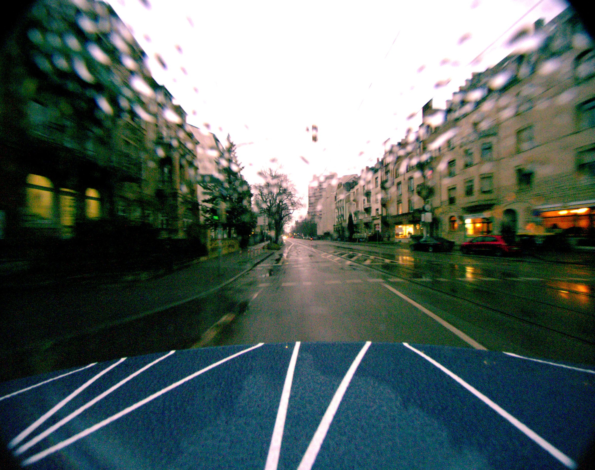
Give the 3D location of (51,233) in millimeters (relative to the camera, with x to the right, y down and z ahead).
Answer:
(-11646, -191, 9862)

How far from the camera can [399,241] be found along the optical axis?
3779 centimetres

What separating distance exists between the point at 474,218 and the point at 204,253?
27100 millimetres

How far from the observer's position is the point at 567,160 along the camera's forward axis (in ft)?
50.9

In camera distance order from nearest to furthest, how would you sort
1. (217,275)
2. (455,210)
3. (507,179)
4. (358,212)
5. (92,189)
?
(217,275) < (92,189) < (507,179) < (455,210) < (358,212)

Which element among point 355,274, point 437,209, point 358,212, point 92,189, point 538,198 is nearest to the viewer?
point 355,274

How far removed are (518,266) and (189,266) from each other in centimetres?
1658

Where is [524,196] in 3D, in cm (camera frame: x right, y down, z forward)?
(1973, -356, 1827)

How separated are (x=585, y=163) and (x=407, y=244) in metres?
17.0

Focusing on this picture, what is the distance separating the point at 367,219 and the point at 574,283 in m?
43.3

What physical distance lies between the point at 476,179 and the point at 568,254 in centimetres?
1035

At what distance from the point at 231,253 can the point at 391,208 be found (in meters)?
33.0

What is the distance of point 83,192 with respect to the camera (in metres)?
11.5

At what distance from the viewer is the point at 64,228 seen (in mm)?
10514

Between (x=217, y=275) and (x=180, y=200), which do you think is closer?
(x=217, y=275)

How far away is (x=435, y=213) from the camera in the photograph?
28874mm

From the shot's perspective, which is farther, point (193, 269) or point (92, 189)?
point (92, 189)

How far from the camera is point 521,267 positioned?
33.0 ft

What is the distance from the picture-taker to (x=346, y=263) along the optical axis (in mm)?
11687

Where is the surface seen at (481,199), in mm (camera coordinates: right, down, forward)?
(18507, -3881, 21217)

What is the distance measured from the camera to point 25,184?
29.2ft

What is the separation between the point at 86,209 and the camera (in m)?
11.6

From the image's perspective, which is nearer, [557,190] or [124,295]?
[124,295]
